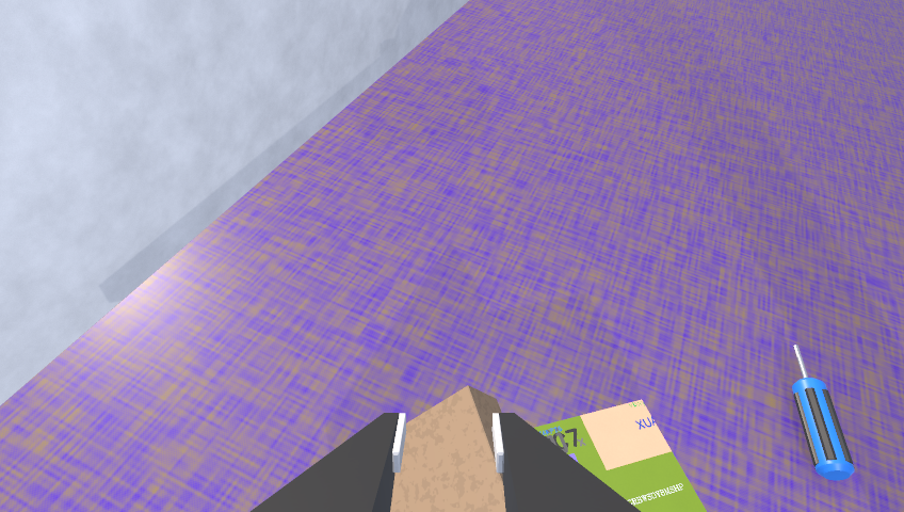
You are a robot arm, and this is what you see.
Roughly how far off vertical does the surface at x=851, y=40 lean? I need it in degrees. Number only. 90
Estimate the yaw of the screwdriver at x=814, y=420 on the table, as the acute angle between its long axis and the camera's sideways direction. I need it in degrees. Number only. 80
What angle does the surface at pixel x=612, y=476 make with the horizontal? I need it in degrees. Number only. 0
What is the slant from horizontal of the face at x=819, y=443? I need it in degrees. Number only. 68
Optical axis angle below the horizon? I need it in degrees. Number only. 47
